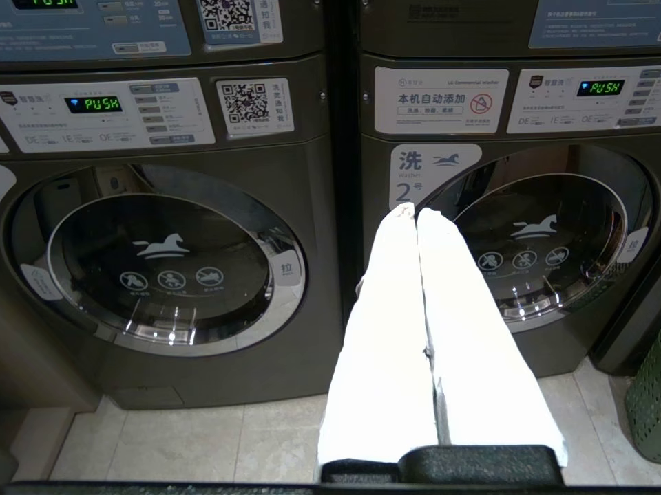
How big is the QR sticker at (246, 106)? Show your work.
Actual size ≈ 10.0 cm
Opposite edges: (222, 109), (291, 103)
Apparent size = √((291 - 222)² + (109 - 103)²) = 69 px
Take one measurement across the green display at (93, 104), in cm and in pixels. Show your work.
Actual size ≈ 7.3 cm
Opposite edges: (67, 105), (120, 104)
Apparent size = √((120 - 67)² + (105 - 104)²) = 53 px
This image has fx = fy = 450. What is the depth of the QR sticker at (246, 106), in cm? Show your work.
Depth = focal length × actual size / apparent size = 450 × 10.0 / 69 = 65.2 cm
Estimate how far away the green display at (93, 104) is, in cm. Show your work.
Depth = focal length × actual size / apparent size = 450 × 7.3 / 53 = 62.0 cm
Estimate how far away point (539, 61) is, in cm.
64.6
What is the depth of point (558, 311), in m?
1.11
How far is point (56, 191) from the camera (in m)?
0.74
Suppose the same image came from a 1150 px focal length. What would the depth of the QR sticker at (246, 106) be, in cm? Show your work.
Depth = focal length × actual size / apparent size = 1150 × 10.0 / 69 = 166.7 cm
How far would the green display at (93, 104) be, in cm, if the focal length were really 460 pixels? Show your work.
Depth = focal length × actual size / apparent size = 460 × 7.3 / 53 = 63.4 cm
